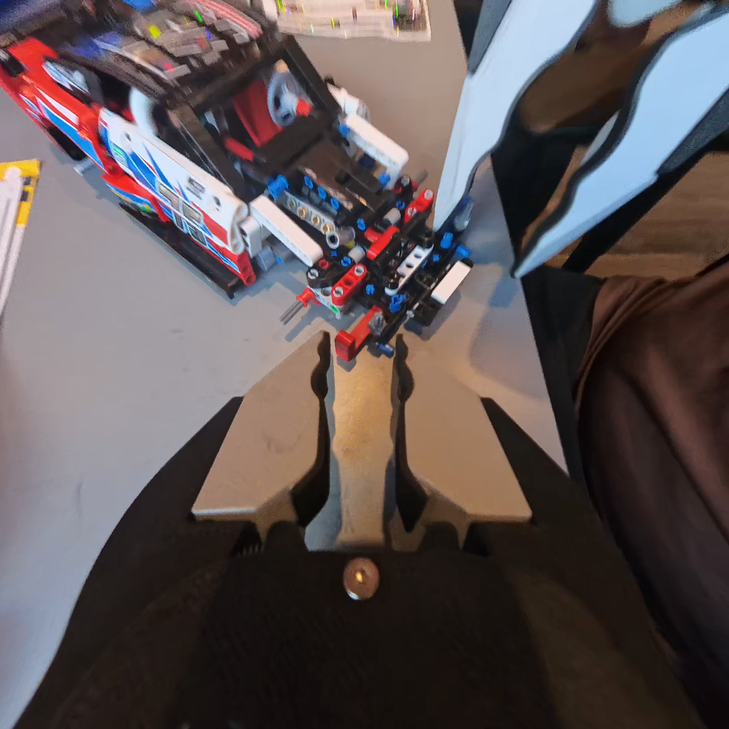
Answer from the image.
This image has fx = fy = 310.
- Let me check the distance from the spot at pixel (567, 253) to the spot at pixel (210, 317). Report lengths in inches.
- About 47.4 inches.
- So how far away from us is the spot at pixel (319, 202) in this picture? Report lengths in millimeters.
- About 147 millimeters.
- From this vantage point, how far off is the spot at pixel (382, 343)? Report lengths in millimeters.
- About 158 millimeters.
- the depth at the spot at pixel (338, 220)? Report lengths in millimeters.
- About 141 millimeters.
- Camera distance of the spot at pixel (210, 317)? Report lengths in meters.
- About 0.172 meters.
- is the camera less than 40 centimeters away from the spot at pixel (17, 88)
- Yes.
